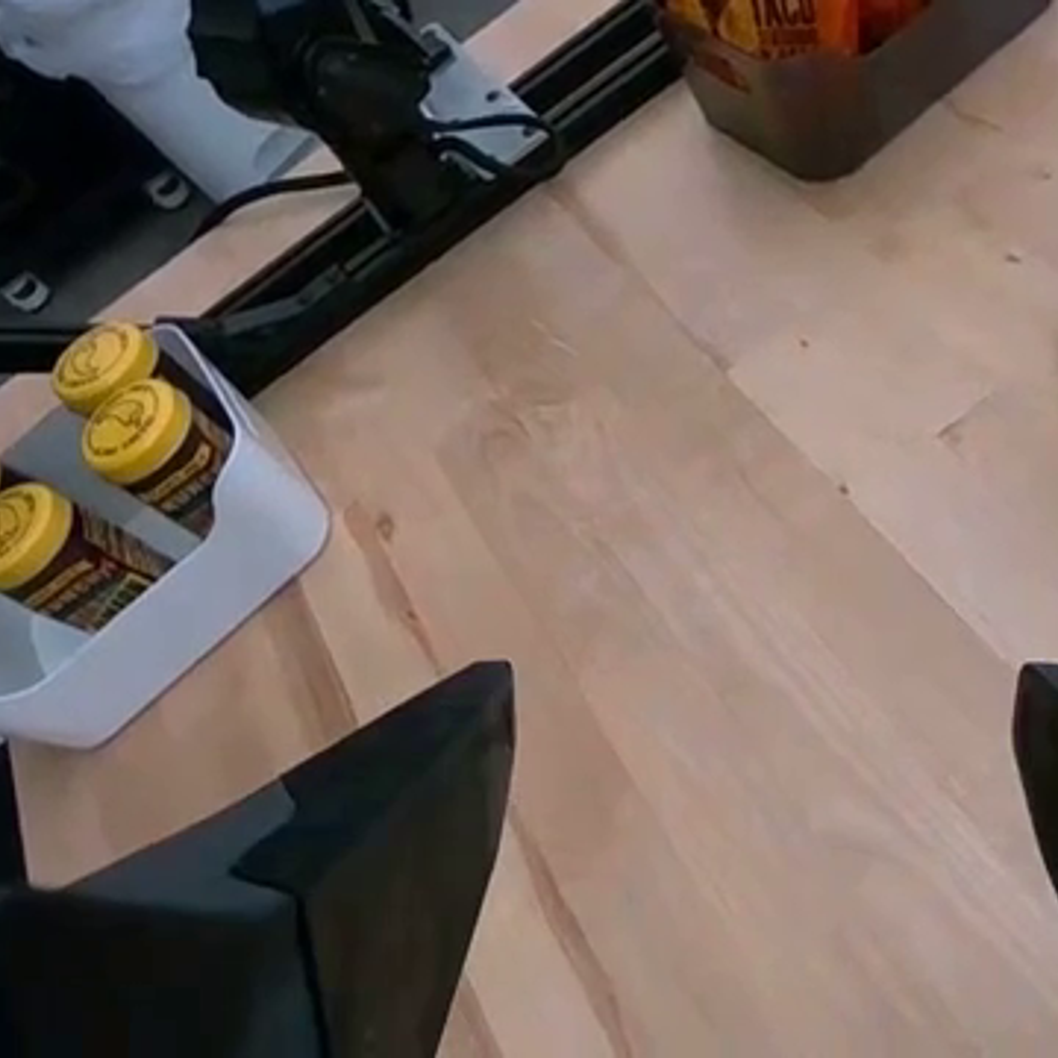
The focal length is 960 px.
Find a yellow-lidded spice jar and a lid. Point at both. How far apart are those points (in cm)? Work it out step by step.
Yellow-lidded spice jar: pixel (45, 556), depth ~ 40.9 cm
Lid: pixel (136, 427), depth ~ 42.6 cm
Offset across the image ~ 6.5 cm
Depth offset = 42.6 - 40.9 = 1.7 cm
Total distance = sqrt(offset across the image**2 + depth offset**2) = sqrt(6.5**2 + 1.7**2) = 6.7 cm
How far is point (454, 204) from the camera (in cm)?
56.8
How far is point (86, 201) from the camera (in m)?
2.37
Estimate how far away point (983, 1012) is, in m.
0.30
